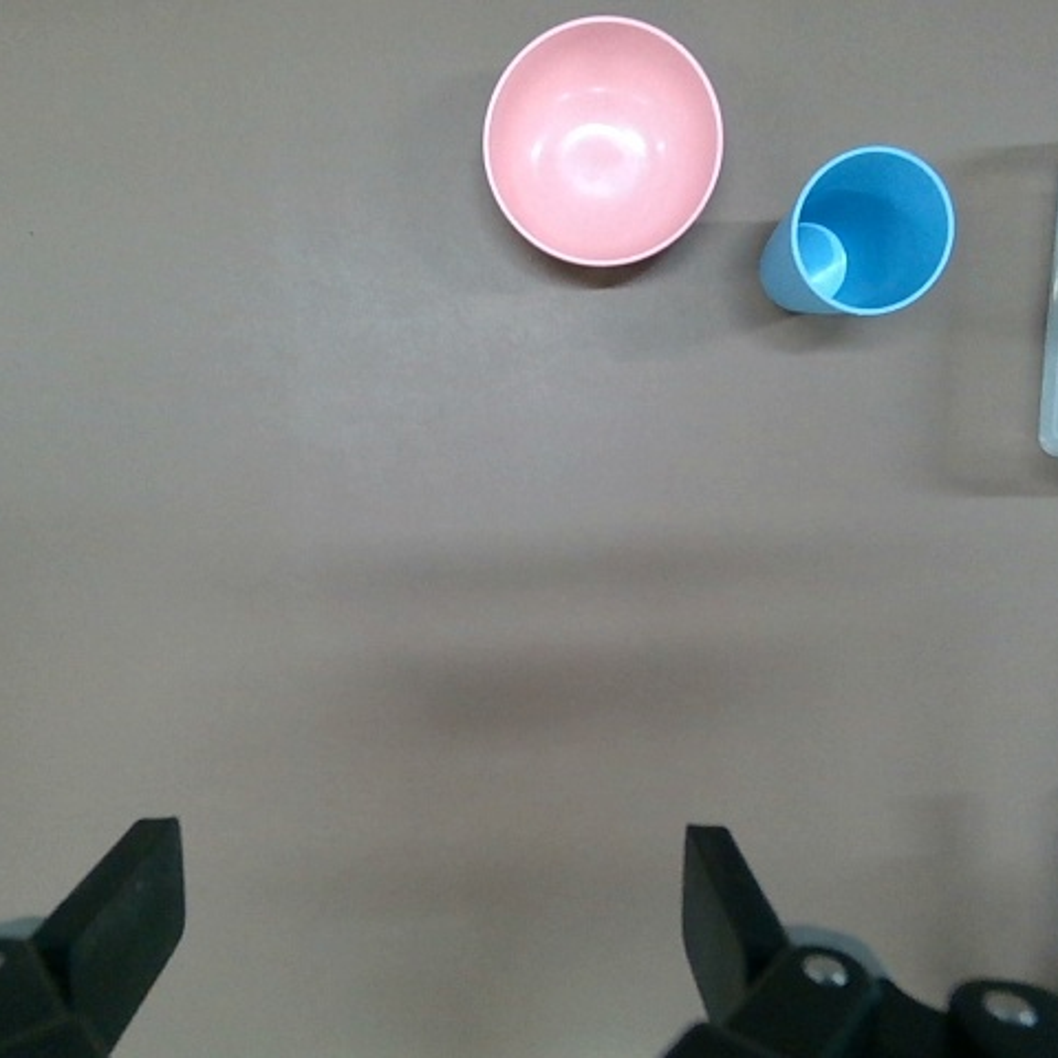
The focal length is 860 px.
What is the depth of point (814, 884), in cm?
59.1
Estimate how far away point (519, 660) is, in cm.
57.4
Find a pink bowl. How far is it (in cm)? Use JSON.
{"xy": [602, 137], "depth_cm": 51.8}
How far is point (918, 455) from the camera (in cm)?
55.2
